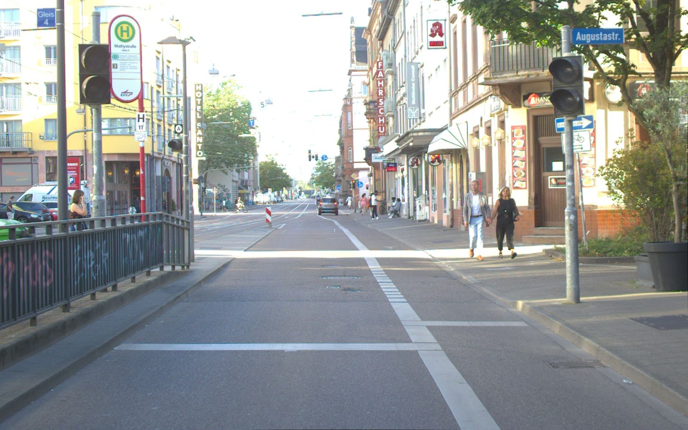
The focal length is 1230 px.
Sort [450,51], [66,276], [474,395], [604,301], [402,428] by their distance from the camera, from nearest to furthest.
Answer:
[402,428] < [474,395] < [66,276] < [604,301] < [450,51]

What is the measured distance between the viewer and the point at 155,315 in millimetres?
14118

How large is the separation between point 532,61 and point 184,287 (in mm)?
15054

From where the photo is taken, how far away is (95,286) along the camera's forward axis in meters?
13.7

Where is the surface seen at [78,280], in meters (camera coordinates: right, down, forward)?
(-2.77, 0.73, 12.94)

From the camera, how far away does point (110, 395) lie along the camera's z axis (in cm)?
911

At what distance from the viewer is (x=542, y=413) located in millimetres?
8416

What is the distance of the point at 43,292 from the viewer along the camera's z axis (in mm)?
11361

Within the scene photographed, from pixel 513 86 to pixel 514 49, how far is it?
93cm

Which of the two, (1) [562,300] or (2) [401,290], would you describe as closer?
(1) [562,300]

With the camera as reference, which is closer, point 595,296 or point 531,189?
point 595,296

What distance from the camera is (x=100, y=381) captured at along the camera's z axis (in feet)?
32.0

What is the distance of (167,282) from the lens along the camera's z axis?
1825cm

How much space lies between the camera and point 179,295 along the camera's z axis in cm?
1670

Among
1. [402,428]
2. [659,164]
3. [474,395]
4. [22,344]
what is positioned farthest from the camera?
[659,164]

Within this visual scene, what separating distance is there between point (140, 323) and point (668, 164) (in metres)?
8.81

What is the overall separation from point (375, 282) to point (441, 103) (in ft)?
115

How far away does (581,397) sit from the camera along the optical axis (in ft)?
29.6

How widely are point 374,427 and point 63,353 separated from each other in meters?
4.04

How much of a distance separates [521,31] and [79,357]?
1914 centimetres

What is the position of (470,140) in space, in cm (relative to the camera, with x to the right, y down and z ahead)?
(437, -237, 4155)

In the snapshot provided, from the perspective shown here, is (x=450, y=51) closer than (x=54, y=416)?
No

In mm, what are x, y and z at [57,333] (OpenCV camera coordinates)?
(-2614, 1126, 11290)
